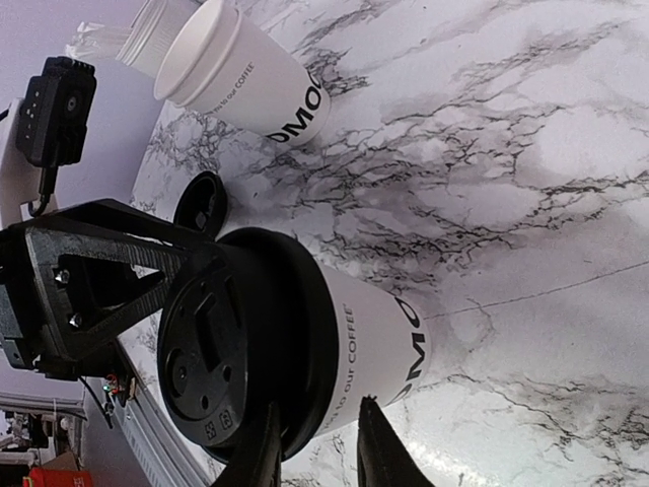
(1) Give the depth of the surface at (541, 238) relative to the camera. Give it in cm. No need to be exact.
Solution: 15 cm
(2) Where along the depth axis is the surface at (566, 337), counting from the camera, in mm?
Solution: 132 mm
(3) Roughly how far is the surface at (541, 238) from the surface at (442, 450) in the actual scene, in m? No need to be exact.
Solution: 0.12 m
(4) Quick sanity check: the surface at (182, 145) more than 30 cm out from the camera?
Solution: yes
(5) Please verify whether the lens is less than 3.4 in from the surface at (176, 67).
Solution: no
